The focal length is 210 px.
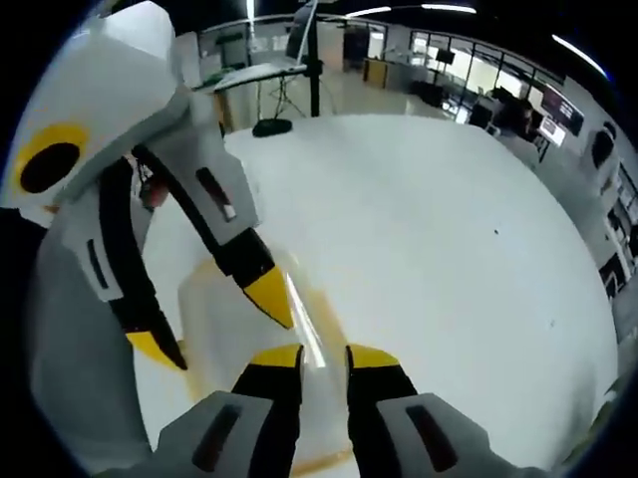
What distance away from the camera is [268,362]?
7.5 centimetres

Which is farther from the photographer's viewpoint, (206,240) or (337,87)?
(337,87)

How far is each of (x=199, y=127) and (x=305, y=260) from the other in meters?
0.20

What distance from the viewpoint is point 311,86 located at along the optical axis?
2.063ft

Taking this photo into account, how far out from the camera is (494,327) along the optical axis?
19.0 cm

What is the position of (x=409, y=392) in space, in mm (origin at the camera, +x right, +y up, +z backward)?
(33, -56, -60)

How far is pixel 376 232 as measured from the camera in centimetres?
27.7

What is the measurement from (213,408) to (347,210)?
28.6 cm

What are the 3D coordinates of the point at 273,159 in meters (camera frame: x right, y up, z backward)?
(-0.095, 0.168, -0.382)

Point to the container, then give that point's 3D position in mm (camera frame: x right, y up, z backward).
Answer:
[214, 309], at (-123, -73, -212)

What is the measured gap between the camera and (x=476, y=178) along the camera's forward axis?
37.8cm

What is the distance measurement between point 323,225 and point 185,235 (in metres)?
0.21

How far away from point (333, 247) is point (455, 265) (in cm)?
16.9

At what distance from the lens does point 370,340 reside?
196 millimetres

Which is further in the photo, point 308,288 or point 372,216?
point 372,216

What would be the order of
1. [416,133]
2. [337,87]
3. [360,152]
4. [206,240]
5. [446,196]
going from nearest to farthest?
[206,240], [446,196], [360,152], [416,133], [337,87]

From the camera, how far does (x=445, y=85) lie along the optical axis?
2.84m

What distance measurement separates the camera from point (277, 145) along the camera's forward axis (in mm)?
419
